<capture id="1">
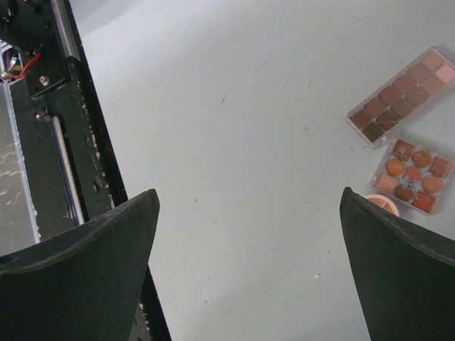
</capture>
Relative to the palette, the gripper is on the left.
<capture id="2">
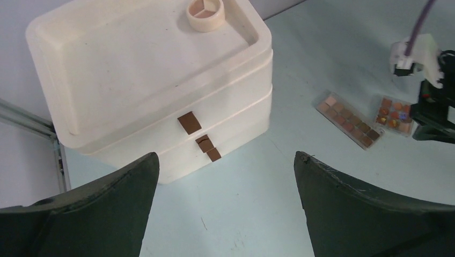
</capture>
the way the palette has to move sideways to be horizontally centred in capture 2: left.
